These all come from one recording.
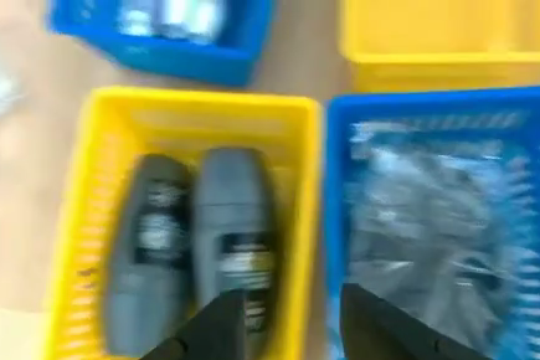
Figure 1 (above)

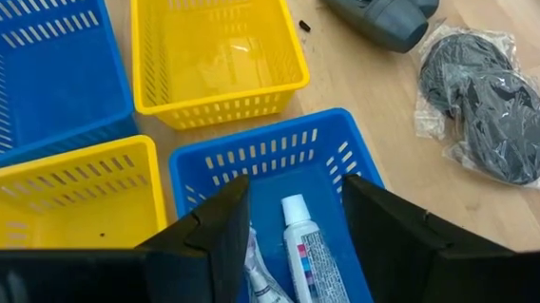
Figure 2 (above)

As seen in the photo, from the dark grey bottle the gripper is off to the left.
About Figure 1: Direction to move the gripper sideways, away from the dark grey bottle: right.
